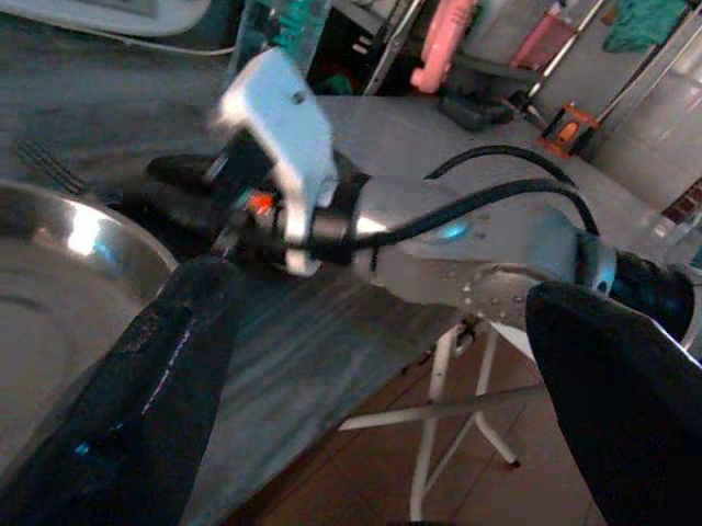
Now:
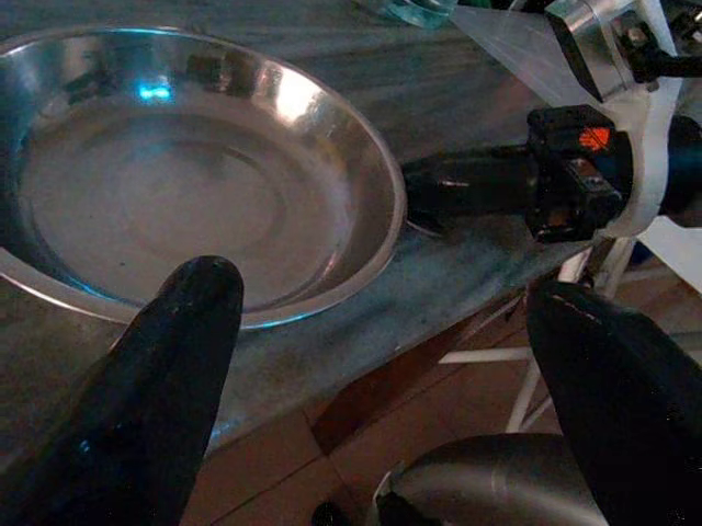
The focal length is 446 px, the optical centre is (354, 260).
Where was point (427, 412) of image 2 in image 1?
[331, 486]
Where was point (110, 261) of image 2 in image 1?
out of view
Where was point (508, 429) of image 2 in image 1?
[413, 490]
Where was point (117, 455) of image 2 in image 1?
on the gripper
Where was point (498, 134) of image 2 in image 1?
hidden
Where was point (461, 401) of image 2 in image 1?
[365, 467]
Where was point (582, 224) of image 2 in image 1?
moved
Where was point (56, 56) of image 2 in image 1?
out of view
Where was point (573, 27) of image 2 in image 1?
moved
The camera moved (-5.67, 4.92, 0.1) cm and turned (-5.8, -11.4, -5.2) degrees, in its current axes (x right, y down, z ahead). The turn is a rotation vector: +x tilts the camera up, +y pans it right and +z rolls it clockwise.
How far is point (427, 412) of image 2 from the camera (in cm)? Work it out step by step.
Match in image 1: (331, 486)
Lens distortion: small
Corrected for the turn = (331, 486) rotated by (5.8, 11.4, 5.2) degrees = (401, 434)
Disparity in x = 401 − 427 = -26 px
Pixels from centre = 401 − 354 = 47 px
Depth = (focal length × move right − pixels from centre × move ahead) ÷ disparity = (446 × (-5.67) − 47 × 0.1) ÷ (-26) = (-2528.82 − 4.7) ÷ (-26) = -2533.52 ÷ (-26) = 97.4 cm
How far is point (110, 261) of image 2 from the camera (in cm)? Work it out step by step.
Match in image 1: out of view, so can't triangulate
Estimated depth ≈ 15.7 cm
